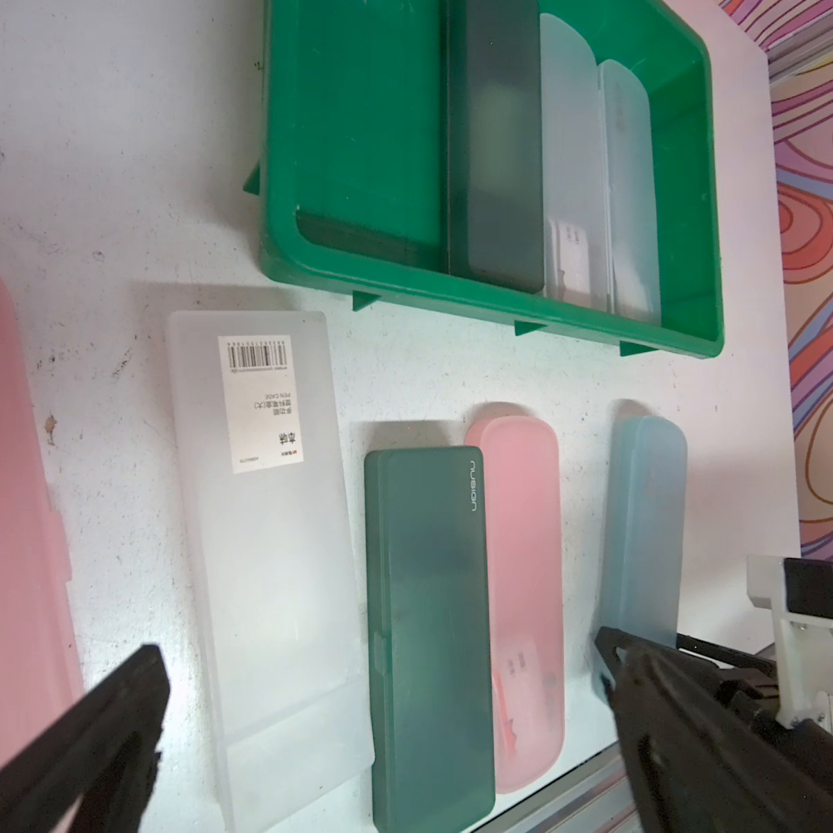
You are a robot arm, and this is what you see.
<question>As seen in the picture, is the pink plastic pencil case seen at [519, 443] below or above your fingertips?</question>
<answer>Above.</answer>
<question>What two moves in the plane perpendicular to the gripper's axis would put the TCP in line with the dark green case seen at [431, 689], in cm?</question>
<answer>Right by 2.3 centimetres / down by 15.1 centimetres.</answer>
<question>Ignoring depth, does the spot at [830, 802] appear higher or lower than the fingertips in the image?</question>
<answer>Lower.</answer>
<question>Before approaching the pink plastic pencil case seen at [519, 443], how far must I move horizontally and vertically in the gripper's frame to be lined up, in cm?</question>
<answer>Right by 8.5 centimetres / down by 6.8 centimetres.</answer>
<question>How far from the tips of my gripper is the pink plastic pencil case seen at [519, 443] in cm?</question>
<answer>Approx. 22.7 centimetres.</answer>
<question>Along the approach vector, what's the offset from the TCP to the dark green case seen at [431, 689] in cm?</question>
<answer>Approx. 9.8 centimetres.</answer>
